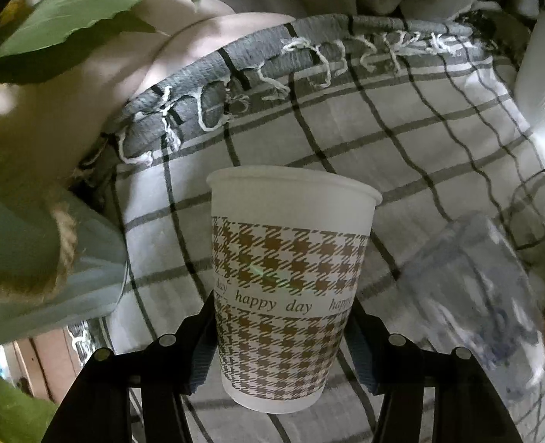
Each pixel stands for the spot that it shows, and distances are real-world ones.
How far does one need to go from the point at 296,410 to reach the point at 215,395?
0.09 m

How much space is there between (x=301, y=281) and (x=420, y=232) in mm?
115

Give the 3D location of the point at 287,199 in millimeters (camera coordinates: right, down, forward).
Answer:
(4, -6, 70)

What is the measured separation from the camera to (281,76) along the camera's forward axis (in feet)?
0.60

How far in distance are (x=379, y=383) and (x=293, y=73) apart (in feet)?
0.74

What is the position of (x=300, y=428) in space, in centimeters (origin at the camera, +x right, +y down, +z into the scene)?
(1.7, 14.2, 11.7)

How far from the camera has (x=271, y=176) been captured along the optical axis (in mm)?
70

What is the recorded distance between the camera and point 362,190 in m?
0.07

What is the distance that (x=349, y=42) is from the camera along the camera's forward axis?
0.16 m

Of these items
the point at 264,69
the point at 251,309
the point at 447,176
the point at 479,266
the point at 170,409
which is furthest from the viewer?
the point at 264,69

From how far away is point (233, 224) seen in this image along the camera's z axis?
0.08 meters

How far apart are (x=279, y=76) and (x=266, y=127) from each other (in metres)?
0.05

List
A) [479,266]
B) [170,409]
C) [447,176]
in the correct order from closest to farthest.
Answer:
[170,409] < [479,266] < [447,176]

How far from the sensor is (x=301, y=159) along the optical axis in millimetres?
172

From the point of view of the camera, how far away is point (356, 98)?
179mm

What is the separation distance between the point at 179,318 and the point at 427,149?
234 millimetres

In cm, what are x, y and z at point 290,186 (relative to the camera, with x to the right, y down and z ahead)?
(0.5, -1.0, 7.0)

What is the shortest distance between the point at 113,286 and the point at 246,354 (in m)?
0.15

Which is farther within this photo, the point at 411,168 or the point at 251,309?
the point at 411,168

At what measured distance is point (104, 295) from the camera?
14.9 cm

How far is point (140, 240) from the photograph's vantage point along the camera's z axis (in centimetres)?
18.1

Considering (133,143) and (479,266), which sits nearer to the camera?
(479,266)
